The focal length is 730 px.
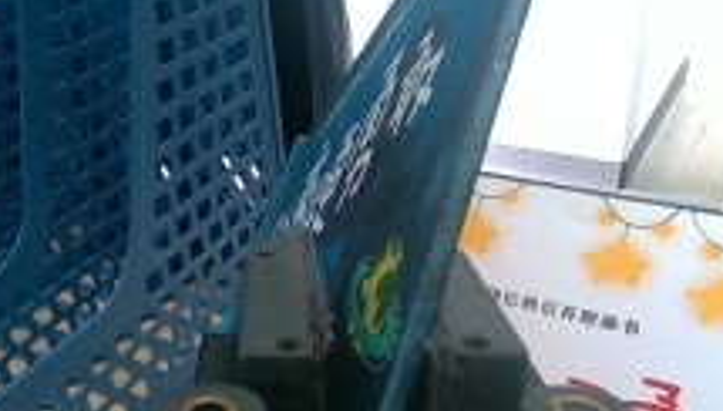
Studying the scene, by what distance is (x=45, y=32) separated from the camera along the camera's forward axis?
1.265ft

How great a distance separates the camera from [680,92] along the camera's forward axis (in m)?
2.235

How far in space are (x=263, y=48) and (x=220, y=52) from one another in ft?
0.135

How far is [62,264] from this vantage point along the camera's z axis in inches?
16.74

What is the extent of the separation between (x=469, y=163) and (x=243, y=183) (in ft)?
1.191

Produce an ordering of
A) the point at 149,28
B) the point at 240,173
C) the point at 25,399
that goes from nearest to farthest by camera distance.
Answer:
the point at 25,399 → the point at 149,28 → the point at 240,173

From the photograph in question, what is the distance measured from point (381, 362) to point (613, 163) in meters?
1.807

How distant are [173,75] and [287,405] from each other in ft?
1.025

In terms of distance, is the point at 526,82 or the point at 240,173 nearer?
the point at 240,173

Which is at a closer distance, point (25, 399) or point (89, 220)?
point (25, 399)

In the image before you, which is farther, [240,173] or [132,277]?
[240,173]

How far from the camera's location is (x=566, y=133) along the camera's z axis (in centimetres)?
185.0

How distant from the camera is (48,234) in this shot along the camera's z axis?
408 millimetres

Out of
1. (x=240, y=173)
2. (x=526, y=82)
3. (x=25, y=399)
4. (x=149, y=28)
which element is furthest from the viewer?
(x=526, y=82)

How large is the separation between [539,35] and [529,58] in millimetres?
59

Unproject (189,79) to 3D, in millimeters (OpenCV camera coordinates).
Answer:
(-90, -66, 381)

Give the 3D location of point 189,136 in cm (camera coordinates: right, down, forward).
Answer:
(-9.1, -3.6, 38.3)

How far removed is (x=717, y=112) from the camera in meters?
2.097

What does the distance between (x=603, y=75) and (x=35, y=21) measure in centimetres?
157.3

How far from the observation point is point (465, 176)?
0.082 meters

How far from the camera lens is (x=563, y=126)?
1844mm

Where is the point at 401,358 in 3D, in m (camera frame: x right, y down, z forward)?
(0.004, 0.016, 0.078)

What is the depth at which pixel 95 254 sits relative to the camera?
449 millimetres
